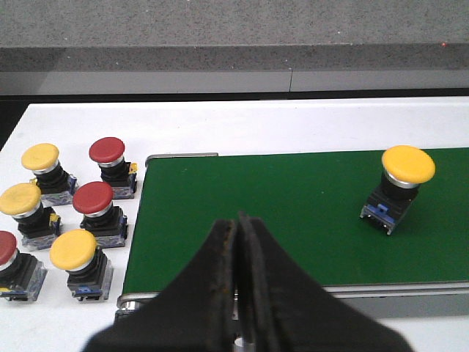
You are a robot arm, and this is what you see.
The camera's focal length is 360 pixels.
(1) Turned upside down by a half turn, would the image show the red button at (106, 149) in its left half?
Solution: no
(2) If the gripper were directly over the red button at (106, 149) but should be over the yellow button at (407, 163), which way should it shift to correct the error, left or right?
Solution: right
(3) Would the left arm have the shorter reach to the yellow button at (407, 163), if arms stood at the photo's left and right edges?
Solution: no
